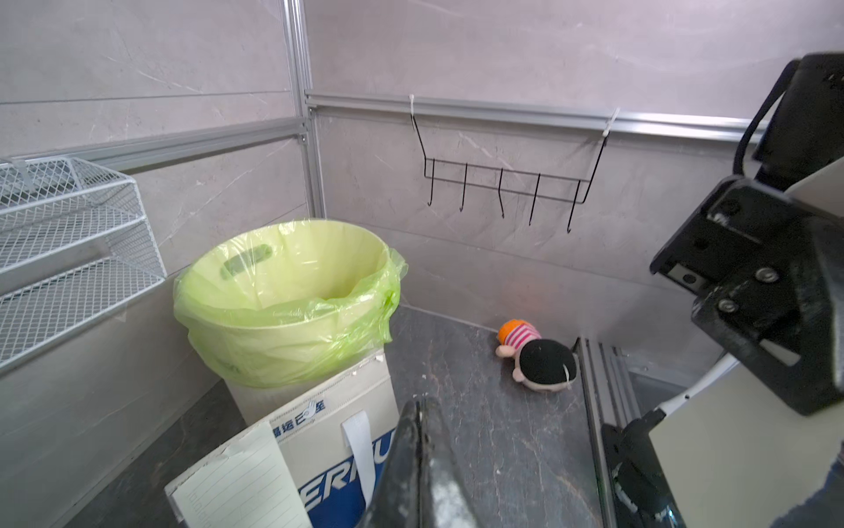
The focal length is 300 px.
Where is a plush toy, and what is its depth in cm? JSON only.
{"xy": [546, 364], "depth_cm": 57.2}
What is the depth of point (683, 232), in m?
0.165
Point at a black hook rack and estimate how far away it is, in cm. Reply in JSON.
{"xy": [435, 160], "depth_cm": 67.8}
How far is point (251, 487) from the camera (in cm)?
24.8
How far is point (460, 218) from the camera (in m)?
0.717
